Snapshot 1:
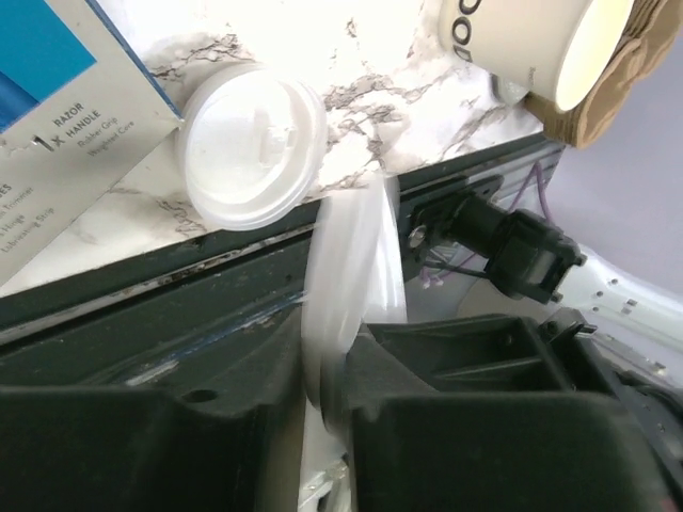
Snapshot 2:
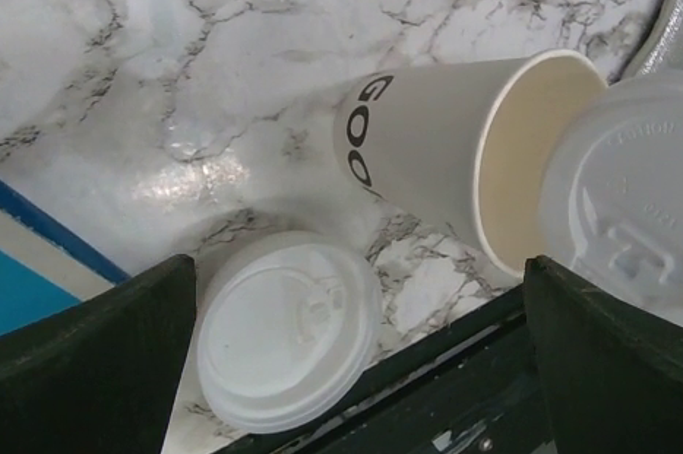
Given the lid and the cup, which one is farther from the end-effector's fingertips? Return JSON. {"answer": "lid"}
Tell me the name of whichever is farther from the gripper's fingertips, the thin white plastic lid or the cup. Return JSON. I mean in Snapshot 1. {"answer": "cup"}
